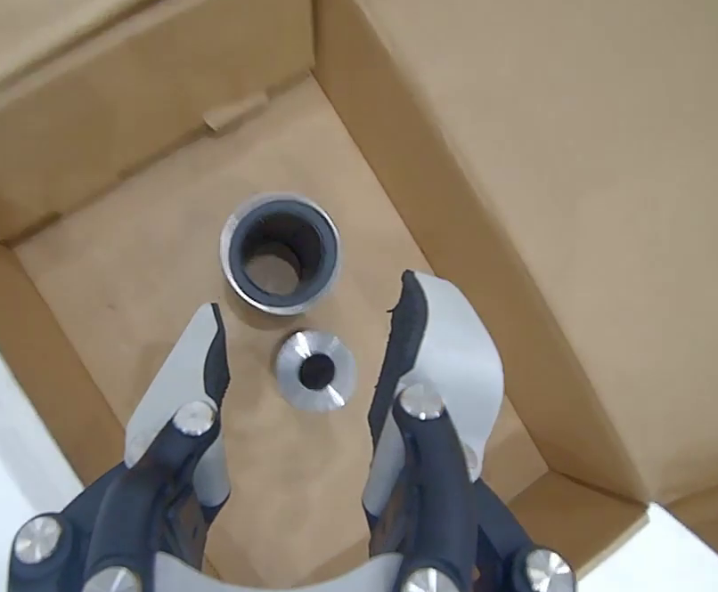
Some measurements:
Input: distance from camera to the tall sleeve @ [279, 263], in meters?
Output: The camera is 0.236 meters from the tall sleeve @ [279, 263].
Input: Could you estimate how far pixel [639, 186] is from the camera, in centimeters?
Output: Approximately 17.4 centimeters.
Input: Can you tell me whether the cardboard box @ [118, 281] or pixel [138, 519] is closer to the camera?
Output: I'd say pixel [138, 519].
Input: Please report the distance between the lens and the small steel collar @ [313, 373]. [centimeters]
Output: 19.4 centimeters from the camera.
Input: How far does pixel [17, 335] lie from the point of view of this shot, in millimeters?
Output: Around 164 millimeters.
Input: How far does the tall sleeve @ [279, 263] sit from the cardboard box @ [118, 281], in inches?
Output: 3.5 inches or so.
